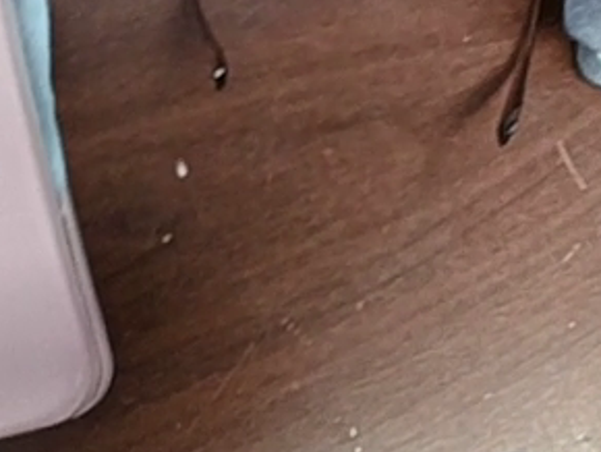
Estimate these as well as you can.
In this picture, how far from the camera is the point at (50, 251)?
The camera is 162 mm from the point at (50, 251).

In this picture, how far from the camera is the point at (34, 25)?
The camera is 190 mm from the point at (34, 25).

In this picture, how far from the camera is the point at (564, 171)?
The camera is 228 mm from the point at (564, 171).

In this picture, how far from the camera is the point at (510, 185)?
The camera is 224 mm from the point at (510, 185).

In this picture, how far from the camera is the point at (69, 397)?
The camera is 159 mm from the point at (69, 397).

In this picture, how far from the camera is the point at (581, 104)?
The camera is 234 mm from the point at (581, 104).

